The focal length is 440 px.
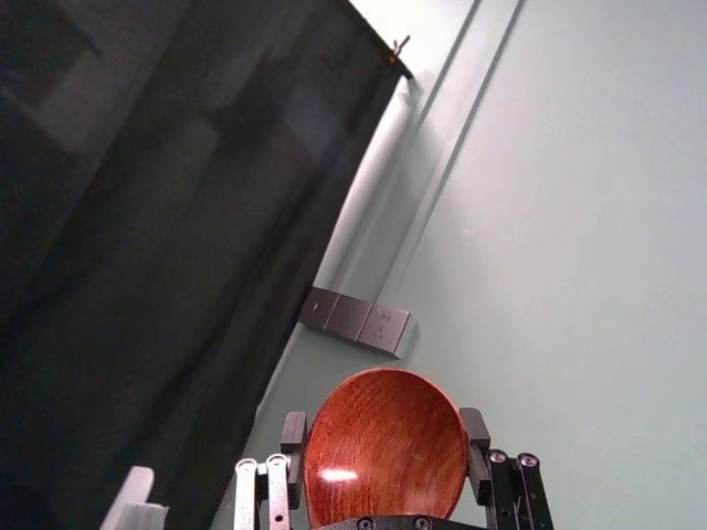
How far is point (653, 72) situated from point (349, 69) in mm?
631

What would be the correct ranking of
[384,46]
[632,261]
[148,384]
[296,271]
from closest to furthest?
[632,261]
[148,384]
[296,271]
[384,46]

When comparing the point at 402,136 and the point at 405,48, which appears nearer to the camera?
the point at 402,136

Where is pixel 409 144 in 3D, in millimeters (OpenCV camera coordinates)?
(140, -302, 1076)

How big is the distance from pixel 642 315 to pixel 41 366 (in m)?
0.97

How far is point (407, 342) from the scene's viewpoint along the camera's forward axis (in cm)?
83.6

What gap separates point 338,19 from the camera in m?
0.99

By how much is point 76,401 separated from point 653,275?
99.0 cm

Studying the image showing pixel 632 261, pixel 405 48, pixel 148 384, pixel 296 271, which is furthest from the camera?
pixel 405 48

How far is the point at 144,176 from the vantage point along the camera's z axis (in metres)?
0.77

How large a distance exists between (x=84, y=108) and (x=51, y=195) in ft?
0.48

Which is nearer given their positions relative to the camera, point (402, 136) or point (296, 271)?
point (296, 271)

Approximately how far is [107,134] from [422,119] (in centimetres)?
71.0

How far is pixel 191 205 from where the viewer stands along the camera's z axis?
0.83m

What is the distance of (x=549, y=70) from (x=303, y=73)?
1.800ft

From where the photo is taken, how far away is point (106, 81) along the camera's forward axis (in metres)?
0.69

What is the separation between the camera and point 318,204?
1.00 meters

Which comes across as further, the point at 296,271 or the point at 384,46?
the point at 384,46

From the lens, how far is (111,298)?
77.1 centimetres

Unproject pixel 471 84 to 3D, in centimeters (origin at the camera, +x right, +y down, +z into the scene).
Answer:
(28.9, -44.5, 105.9)

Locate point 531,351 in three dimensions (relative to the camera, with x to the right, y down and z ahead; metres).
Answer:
(0.297, 0.142, 0.719)

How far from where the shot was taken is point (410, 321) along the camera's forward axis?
0.84 metres

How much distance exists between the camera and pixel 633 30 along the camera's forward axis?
0.90 meters
